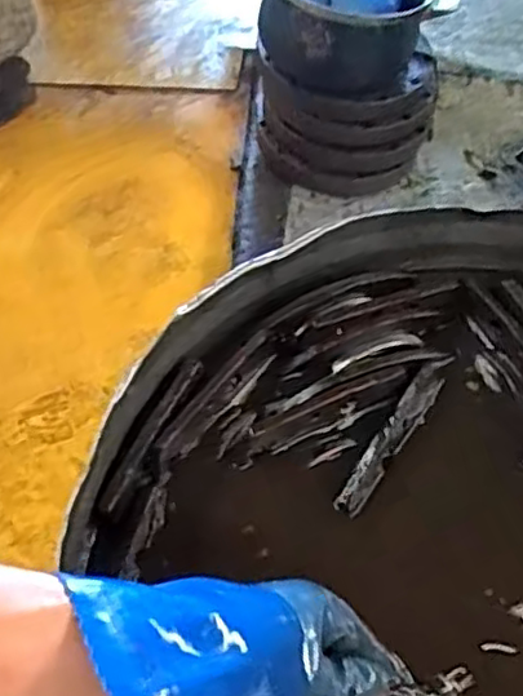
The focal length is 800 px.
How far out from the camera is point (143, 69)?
4.651ft

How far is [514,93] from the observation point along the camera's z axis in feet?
4.28

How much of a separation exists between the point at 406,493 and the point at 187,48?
1117mm

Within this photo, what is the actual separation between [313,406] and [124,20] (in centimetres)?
118.2

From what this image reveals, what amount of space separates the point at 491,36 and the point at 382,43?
1.774 ft

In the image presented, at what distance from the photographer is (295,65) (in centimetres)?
108.4

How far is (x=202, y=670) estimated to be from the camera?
1.151 feet

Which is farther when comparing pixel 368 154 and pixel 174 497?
pixel 368 154

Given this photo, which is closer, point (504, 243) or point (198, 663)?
point (198, 663)

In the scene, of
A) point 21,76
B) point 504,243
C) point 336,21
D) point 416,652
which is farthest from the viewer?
point 21,76

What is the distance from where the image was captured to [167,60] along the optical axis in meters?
1.42

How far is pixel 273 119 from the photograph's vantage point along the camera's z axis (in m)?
1.18

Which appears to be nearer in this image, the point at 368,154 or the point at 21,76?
the point at 368,154

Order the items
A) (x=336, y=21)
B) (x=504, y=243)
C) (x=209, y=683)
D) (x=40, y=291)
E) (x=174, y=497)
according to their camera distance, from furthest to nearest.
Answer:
(x=40, y=291), (x=336, y=21), (x=504, y=243), (x=174, y=497), (x=209, y=683)

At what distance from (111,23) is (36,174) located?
40.7 cm

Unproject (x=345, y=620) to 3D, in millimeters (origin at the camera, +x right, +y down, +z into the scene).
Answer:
(47, 153, 447)

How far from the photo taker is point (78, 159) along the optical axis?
1.30 meters

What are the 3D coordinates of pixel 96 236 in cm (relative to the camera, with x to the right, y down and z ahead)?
(-25.4, -17.0, 122.0)

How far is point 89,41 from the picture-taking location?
148.0 centimetres

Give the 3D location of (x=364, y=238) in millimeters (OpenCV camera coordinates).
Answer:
(82, -88, 640)

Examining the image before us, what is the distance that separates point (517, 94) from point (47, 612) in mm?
1197

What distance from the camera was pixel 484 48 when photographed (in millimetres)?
1442

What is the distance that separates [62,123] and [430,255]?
0.89 meters
